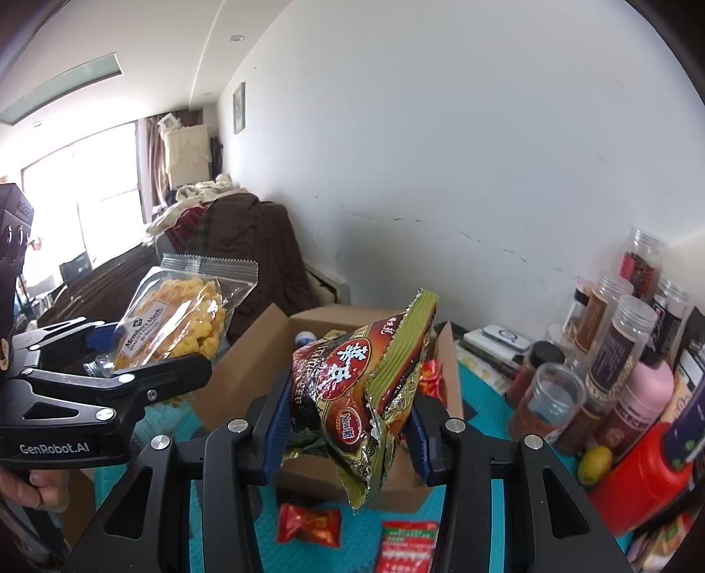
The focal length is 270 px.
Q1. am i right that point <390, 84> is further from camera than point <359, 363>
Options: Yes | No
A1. Yes

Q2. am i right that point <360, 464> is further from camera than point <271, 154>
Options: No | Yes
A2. No

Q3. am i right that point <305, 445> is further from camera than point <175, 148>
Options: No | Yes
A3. No

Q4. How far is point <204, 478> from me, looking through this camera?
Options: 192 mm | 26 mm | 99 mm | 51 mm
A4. 51 mm

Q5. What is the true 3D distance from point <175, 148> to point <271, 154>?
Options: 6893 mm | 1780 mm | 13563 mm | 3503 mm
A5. 1780 mm

